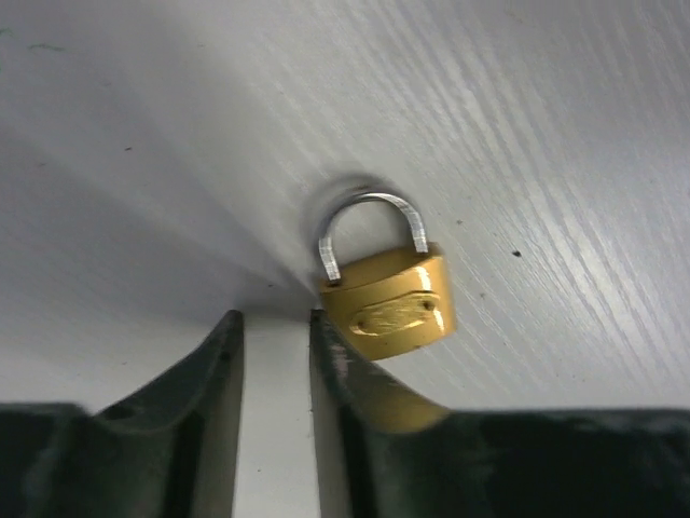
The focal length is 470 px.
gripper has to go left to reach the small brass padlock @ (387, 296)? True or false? false
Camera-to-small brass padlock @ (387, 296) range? 5.4 inches
